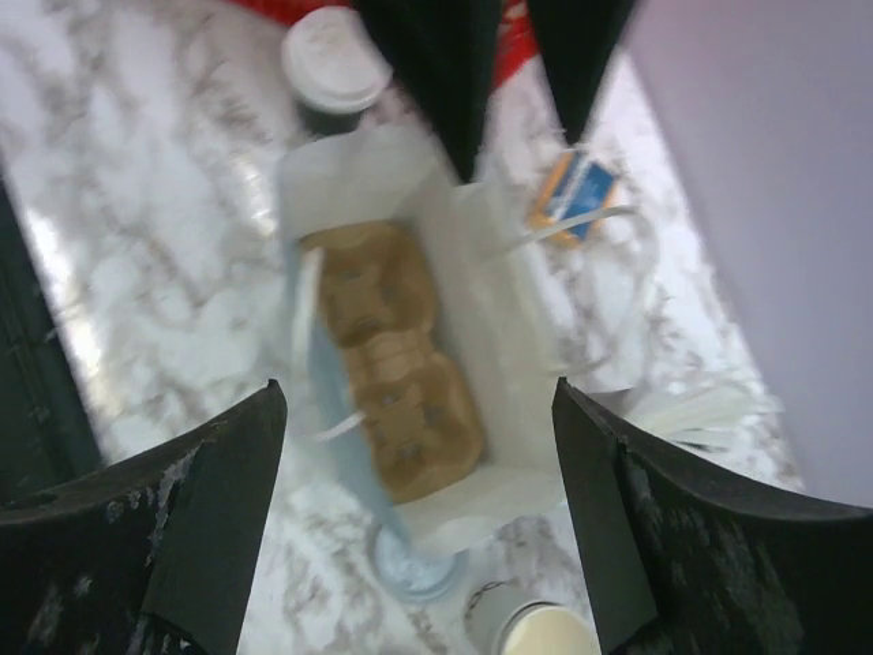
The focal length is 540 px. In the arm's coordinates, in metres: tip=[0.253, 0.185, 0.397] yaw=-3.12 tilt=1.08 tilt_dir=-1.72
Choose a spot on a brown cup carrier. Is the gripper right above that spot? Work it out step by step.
Brown cup carrier: pixel (377, 294)
Where the gripper would land: (315, 422)
Offset right in the image ≈ 0.041 m
Offset up in the image ≈ 0.106 m
Image right, in the arm's axes = (cos(yaw), sin(yaw)) = (cos(-3.12), sin(-3.12)) = (-1.000, -0.022)
Image up, in the arm's axes = (-sin(yaw), cos(yaw)) = (0.022, -1.000)
Move = offset right × image right + offset up × image up = 0.041 × (-1.000, -0.022) + 0.106 × (0.022, -1.000) = (-0.039, -0.107) m
Target = tip + move = (0.253, 0.185) + (-0.039, -0.107) = (0.214, 0.078) m
Distance to move = √((-0.039)² + (-0.107)²) = 0.114 m
Lined up (within 0.02 m)? 0.114 ≥ 0.02, so no
